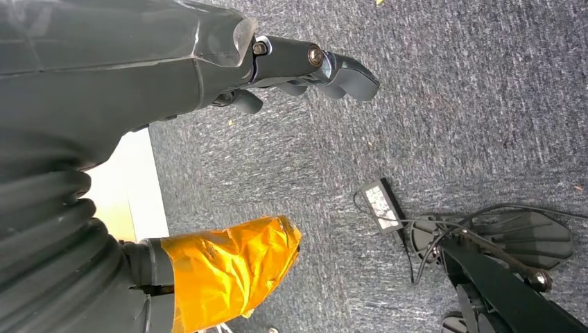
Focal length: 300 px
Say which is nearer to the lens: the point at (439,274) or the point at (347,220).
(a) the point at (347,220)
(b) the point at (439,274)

(b)

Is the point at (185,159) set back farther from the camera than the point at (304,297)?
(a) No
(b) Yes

(b)

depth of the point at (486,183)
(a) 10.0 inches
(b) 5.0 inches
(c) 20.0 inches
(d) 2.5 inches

(c)

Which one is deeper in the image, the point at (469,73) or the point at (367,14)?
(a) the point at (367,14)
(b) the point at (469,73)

(a)

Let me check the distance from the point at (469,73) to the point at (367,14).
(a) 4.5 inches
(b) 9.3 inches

(b)

